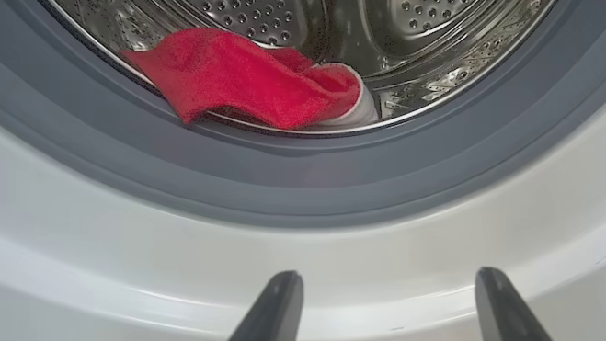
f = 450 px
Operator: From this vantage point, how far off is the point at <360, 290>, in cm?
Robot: Around 27 cm.
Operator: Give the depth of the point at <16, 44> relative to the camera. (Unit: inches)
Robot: About 9 in.
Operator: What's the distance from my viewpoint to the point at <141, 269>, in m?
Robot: 0.27 m.
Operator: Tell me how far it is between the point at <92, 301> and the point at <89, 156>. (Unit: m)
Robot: 0.09 m or so.
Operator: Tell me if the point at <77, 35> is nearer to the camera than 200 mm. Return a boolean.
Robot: false
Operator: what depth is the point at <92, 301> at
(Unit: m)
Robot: That's 0.27 m.
